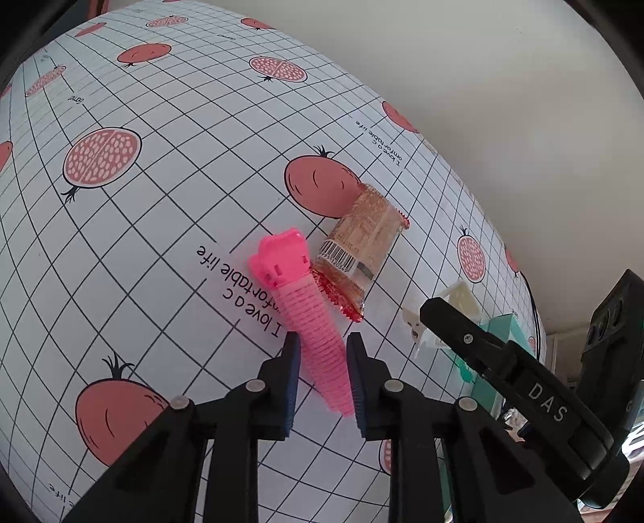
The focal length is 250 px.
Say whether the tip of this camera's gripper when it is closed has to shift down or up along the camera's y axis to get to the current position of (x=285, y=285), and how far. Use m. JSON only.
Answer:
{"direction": "up", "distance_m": 0.030}

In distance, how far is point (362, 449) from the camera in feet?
0.453

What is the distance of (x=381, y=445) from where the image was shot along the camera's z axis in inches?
5.70

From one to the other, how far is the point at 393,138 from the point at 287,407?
29.0 centimetres

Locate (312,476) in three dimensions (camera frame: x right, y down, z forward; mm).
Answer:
(-6, 126, 118)

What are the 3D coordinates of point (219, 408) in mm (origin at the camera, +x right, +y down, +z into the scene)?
(-32, 41, 65)

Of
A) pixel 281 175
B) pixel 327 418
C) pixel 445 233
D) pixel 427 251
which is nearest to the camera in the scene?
pixel 327 418

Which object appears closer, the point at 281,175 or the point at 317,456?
the point at 317,456

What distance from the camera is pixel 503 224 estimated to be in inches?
14.69

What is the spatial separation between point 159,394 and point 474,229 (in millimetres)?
366

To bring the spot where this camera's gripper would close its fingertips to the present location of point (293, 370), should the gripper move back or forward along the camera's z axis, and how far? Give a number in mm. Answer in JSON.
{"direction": "back", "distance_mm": 43}

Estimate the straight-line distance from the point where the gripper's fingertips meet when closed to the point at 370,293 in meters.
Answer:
0.060

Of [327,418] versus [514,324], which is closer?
[327,418]

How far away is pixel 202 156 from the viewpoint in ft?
0.470

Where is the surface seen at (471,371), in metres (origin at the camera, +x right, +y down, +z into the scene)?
(0.154, 0.097, 0.205)

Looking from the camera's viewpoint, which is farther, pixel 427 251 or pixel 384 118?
pixel 384 118

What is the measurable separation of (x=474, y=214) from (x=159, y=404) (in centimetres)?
39.3

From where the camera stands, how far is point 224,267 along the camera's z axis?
133 millimetres

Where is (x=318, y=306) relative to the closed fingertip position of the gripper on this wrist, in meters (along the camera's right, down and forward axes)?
(-0.001, -0.020, -0.009)

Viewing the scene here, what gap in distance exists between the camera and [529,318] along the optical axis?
327 millimetres

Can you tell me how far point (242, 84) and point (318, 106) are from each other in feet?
0.268

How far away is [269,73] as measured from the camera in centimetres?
19.8

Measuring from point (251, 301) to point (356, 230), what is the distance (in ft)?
0.240

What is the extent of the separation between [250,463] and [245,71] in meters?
0.302

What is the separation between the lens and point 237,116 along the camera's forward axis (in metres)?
0.165

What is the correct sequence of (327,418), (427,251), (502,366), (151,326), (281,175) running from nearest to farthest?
(502,366), (151,326), (327,418), (281,175), (427,251)

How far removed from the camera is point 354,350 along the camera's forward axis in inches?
3.90
